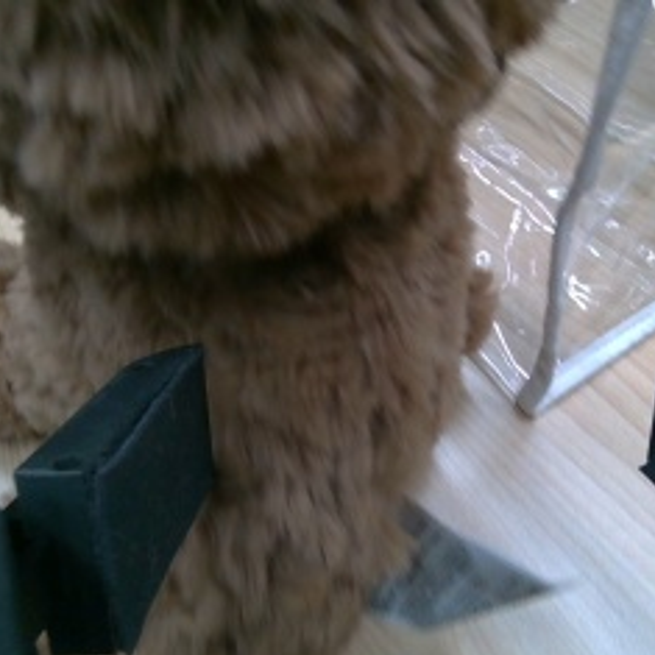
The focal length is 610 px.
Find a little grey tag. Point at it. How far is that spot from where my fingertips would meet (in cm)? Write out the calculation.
Where the fingertips would meet: pixel (428, 369), depth ≈ 11.2 cm
Little grey tag: pixel (458, 581), depth ≈ 19.7 cm
Ahead = object depth - fingertip depth = 19.7 - 11.2 = 8.5 cm
Right of the fingertips ≈ 1.7 cm
Down from the fingertips ≈ 7.4 cm
Straight-line distance = √(ahead² + right² + down²) = √(8.5² + 1.7² + 7.4²) = 11.4 cm
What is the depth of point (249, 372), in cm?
12.3
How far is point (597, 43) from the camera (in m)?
0.475
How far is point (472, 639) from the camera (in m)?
0.186
